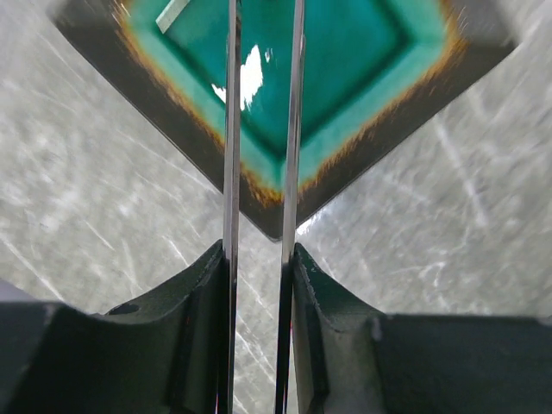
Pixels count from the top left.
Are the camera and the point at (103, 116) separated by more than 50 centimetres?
No

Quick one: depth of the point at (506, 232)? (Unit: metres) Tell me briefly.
The camera is separated from the point at (506, 232) by 0.28 metres.

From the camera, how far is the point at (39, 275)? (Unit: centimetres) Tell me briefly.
The camera sees the point at (39, 275) at a depth of 30 centimetres.

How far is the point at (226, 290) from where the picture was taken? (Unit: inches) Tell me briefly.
From the lens, the point at (226, 290) is about 5 inches away.

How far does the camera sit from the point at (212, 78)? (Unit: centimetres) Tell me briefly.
From the lens, the point at (212, 78) is about 23 centimetres away.

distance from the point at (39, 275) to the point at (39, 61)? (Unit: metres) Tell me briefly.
Measured in 3D, the distance from the point at (39, 275) to the point at (39, 61) is 0.18 metres.

